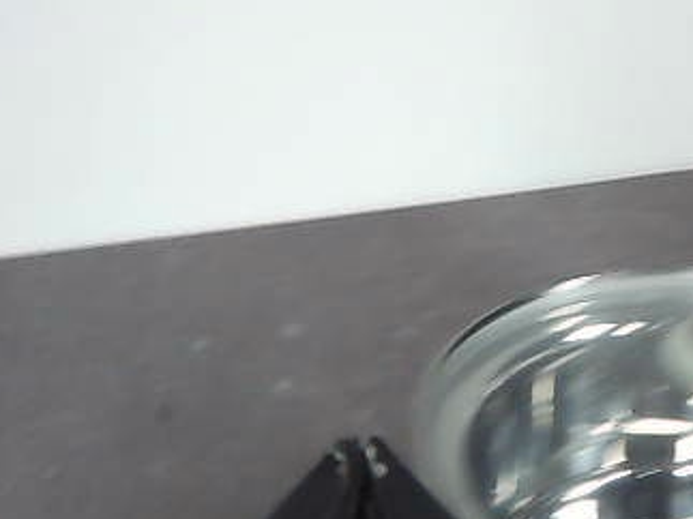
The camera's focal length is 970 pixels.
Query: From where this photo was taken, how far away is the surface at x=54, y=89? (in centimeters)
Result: It's 75.7 cm away.
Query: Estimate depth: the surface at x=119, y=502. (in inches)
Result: Around 20.4 in.
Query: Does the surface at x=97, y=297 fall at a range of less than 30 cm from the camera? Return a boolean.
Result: False
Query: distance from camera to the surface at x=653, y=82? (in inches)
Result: The surface at x=653, y=82 sits about 34.3 in away.
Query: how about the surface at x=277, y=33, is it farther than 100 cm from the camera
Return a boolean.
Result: False
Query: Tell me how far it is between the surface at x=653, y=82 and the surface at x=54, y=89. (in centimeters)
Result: It comes to 51.2 cm.
